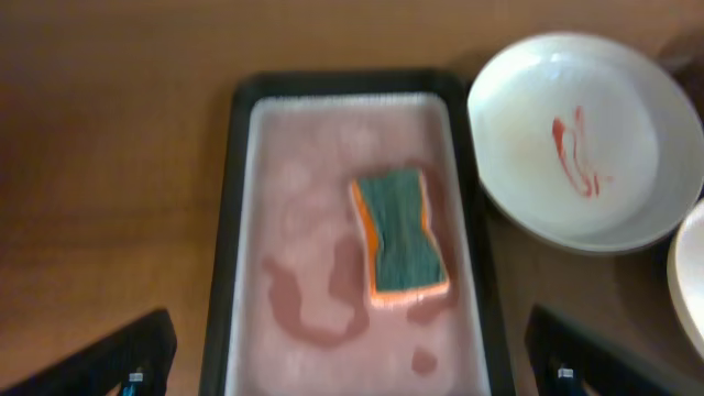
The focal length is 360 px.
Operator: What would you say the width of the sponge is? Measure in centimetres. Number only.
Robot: 5.2
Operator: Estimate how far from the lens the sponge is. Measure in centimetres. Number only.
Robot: 26.4
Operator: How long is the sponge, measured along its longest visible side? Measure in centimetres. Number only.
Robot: 9.7
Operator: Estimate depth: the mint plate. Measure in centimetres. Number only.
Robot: 30.8
